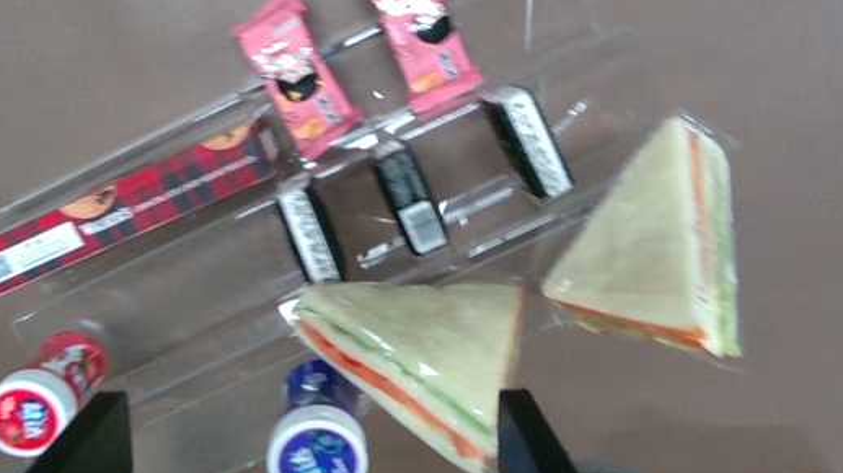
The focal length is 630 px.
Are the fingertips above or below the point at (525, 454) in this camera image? Above.
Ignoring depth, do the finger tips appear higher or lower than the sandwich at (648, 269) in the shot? Lower.
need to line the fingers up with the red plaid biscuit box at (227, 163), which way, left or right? Left.
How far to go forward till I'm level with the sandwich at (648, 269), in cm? 19.4 cm.
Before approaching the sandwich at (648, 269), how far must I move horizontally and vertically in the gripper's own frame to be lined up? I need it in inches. Right 6.7 in / down 0.9 in.
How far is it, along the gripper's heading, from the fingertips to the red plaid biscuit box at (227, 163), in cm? 29.2 cm.
